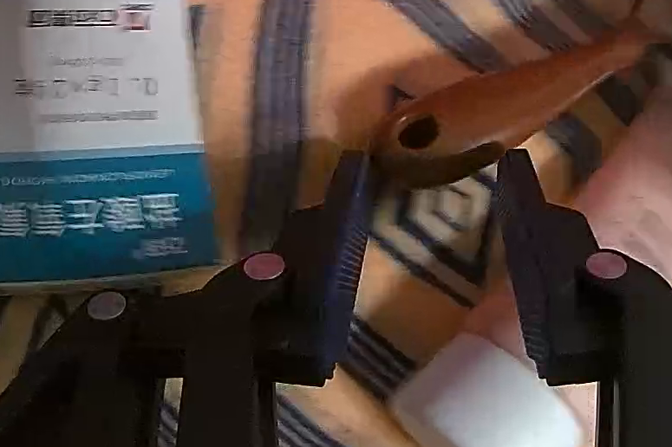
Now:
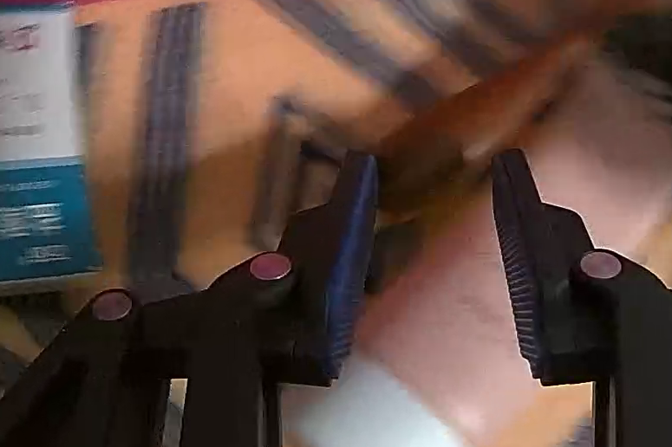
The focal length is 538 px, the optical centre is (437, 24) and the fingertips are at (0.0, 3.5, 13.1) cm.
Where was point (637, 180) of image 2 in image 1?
out of view
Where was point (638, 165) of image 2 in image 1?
out of view
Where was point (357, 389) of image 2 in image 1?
[485, 376]
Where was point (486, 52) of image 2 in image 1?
[580, 49]
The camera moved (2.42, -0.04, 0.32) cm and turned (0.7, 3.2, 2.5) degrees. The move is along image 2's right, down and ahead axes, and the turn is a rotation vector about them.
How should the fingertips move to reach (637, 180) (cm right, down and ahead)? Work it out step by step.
Same point in image 1: out of view, so can't triangulate
Depth by eye ≈ 17.3 cm
Right of the camera ≈ 7.0 cm
Down from the camera ≈ 5.5 cm
From the fingertips = (right, down, depth) − fingertips = (7.0, 5.5, 17.3) − (0.0, 3.5, 13.1) = (7.0, 2.0, 4.2) cm
Between the fingers? no
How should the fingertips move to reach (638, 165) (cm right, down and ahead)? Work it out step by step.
Same point in image 1: out of view, so can't triangulate
Depth by eye ≈ 17.7 cm
Right of the camera ≈ 7.1 cm
Down from the camera ≈ 5.0 cm
From the fingertips = (right, down, depth) − fingertips = (7.1, 5.0, 17.7) − (0.0, 3.5, 13.1) = (7.1, 1.5, 4.6) cm
Between the fingers? no
